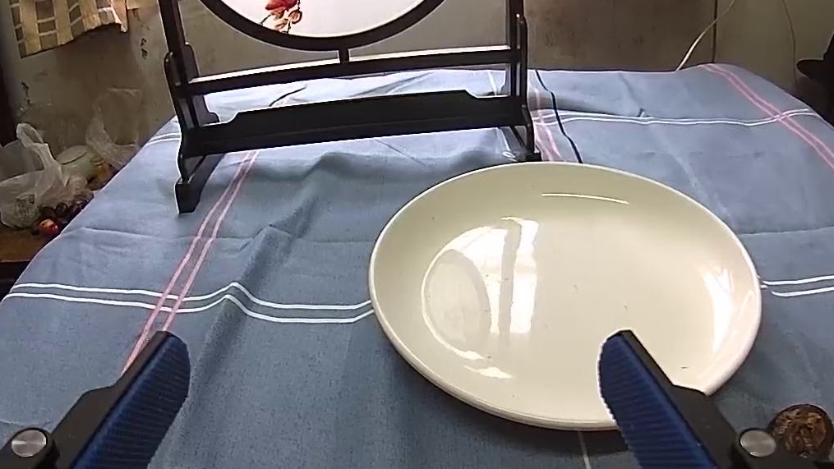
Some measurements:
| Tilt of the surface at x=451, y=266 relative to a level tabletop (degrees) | 5 |
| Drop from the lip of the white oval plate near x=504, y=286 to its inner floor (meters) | 0.029 |
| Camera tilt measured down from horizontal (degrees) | 35 |
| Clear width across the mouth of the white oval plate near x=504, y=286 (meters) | 0.245 |
